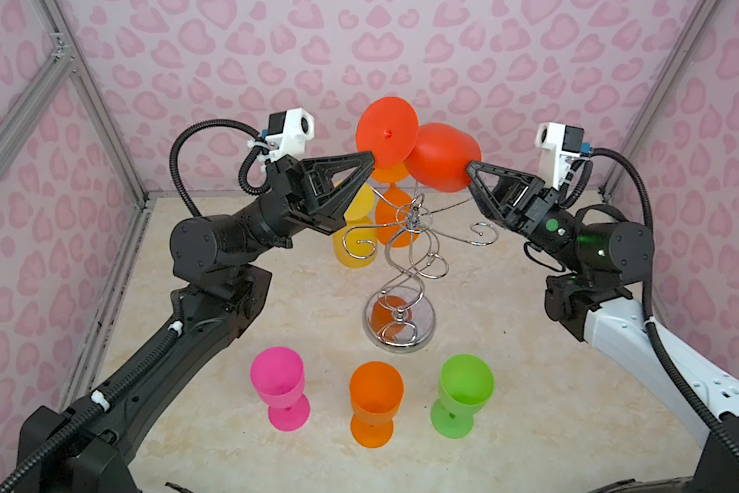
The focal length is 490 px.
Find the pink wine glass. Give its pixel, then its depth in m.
(277, 374), 0.792 m
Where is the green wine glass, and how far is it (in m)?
(467, 385), 0.807 m
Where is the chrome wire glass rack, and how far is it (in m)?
(400, 318), 0.984 m
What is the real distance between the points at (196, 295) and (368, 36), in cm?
65.3
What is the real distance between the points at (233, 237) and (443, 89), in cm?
70.7
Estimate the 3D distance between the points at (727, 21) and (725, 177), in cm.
27.7
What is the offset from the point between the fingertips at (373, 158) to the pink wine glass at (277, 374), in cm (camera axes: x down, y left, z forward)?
30.5, 14.0, 27.2
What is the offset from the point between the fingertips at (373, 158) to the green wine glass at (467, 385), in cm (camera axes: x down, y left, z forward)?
32.7, -16.9, 28.6
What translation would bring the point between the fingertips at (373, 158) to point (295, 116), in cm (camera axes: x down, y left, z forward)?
-5.5, 8.7, 4.1
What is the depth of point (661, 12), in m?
0.921
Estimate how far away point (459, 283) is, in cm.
105.5
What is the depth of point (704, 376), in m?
0.477
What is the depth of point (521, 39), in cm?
97.1
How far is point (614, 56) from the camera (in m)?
0.992
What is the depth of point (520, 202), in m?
0.574
